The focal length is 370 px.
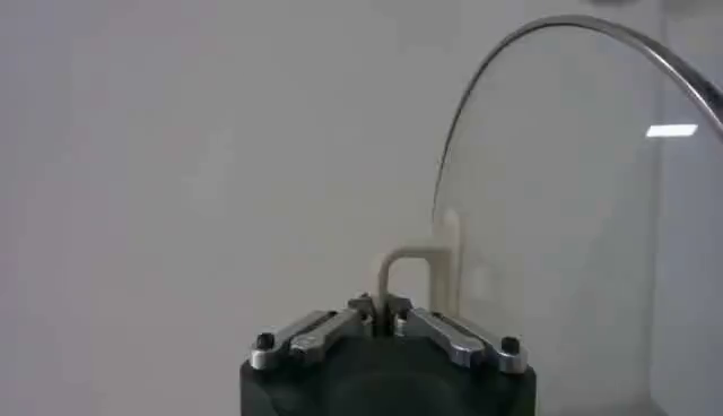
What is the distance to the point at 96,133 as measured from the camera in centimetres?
57.6

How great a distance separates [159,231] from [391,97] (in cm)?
41.7

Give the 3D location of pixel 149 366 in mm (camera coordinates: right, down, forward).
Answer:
(-356, 269, 629)

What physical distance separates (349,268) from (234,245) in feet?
0.60

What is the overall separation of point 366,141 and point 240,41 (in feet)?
0.76

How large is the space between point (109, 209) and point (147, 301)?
161 millimetres

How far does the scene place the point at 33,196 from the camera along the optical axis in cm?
60.3

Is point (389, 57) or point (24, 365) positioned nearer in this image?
point (389, 57)

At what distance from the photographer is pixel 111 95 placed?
565 millimetres

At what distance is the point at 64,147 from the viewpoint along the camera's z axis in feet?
1.92

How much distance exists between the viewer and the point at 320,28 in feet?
1.72

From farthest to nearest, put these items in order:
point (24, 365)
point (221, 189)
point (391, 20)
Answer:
point (24, 365), point (221, 189), point (391, 20)

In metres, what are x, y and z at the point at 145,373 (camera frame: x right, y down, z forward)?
(-0.365, 0.282, 0.631)

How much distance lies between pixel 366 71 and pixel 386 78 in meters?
0.03

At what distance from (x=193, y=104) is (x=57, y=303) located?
0.42 m

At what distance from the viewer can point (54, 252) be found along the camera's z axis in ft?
2.01

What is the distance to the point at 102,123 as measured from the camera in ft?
1.88

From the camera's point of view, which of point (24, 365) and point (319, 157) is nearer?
point (319, 157)

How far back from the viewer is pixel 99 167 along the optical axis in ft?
1.92

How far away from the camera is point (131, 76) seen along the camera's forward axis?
1.828 ft

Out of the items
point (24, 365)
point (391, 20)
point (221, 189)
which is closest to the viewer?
point (391, 20)

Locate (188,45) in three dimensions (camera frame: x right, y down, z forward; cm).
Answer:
(-25.1, -23.9, 54.3)

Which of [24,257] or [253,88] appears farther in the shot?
[24,257]
